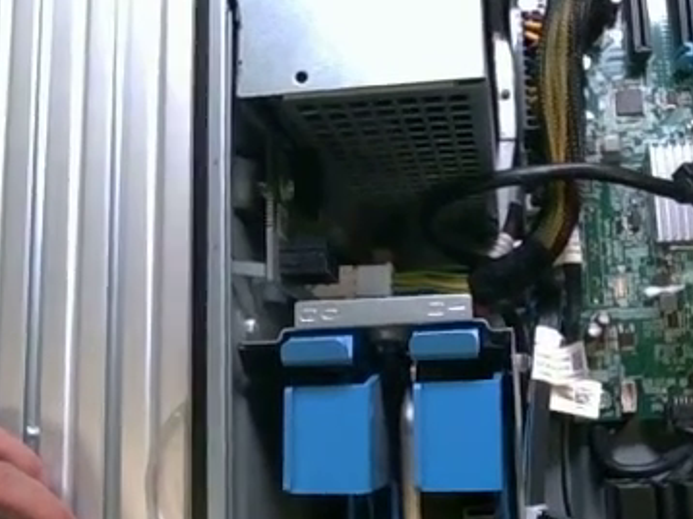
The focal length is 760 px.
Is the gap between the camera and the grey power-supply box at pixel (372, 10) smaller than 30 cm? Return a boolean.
true
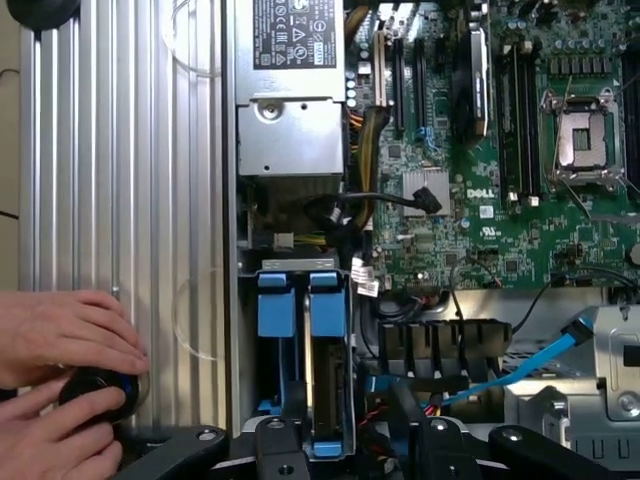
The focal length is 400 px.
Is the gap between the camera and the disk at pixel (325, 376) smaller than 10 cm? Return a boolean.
false
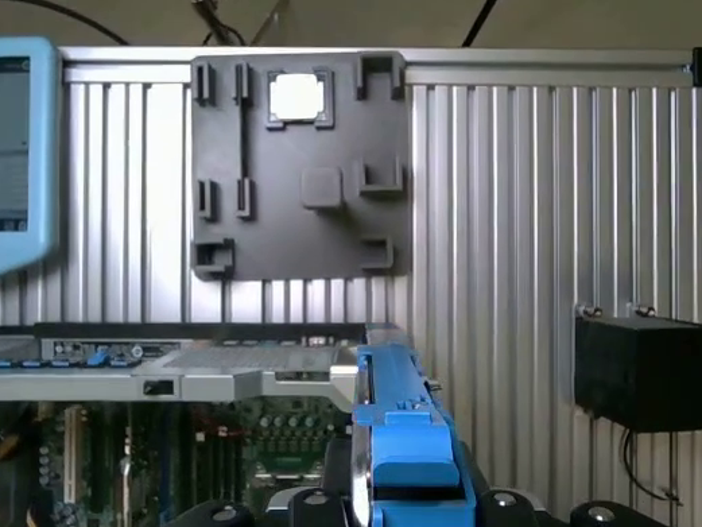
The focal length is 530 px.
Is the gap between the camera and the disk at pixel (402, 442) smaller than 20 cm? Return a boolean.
true
